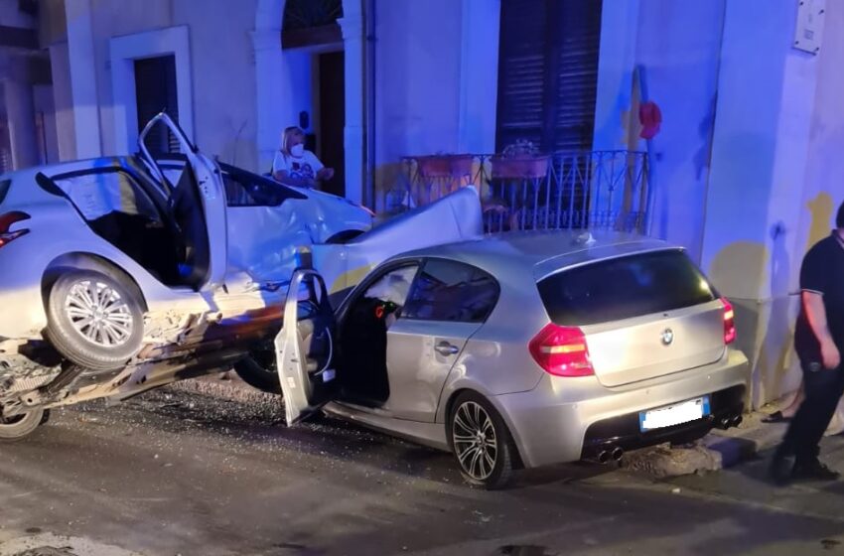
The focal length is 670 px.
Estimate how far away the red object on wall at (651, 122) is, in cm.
622.7
